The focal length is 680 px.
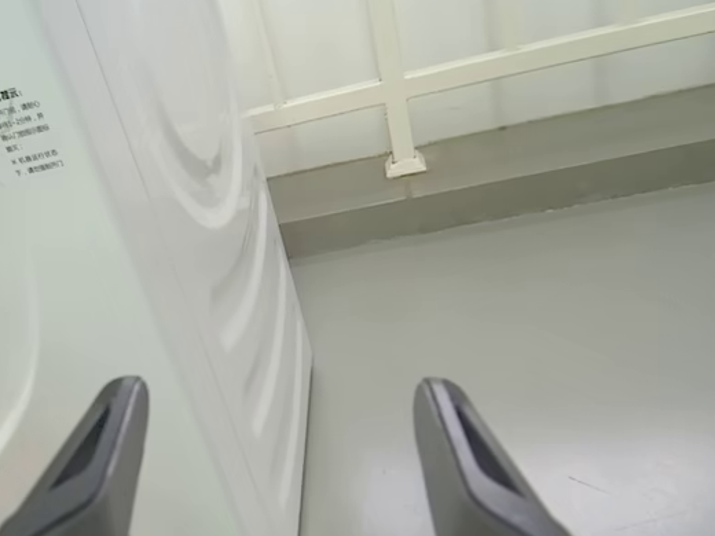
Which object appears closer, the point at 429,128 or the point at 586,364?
the point at 586,364

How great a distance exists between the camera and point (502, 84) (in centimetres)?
135.4

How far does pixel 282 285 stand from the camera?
0.804 metres

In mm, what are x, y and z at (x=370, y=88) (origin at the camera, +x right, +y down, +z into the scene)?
(19, -313, 1202)

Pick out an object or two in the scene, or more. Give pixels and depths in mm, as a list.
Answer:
- low grey kerb [686,139]: 1202 mm
- white railing [618,28]: 1211 mm

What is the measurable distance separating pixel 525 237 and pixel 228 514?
31.24 inches

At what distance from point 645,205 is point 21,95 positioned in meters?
1.056

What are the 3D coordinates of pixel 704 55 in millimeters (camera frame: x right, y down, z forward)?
(627, -389, 1337)

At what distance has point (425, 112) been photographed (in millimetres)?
1369

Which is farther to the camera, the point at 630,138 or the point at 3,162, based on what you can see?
the point at 630,138

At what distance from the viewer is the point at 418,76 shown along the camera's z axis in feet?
3.969

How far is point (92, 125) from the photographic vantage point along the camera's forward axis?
35.9cm

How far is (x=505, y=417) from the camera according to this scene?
79.9 cm

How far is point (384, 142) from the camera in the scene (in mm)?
1313

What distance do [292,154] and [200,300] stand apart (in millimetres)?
866

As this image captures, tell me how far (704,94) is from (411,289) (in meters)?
0.699

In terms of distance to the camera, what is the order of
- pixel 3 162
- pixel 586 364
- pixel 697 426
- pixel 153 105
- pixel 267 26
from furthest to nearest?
pixel 267 26
pixel 586 364
pixel 697 426
pixel 153 105
pixel 3 162

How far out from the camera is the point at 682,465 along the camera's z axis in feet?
2.284
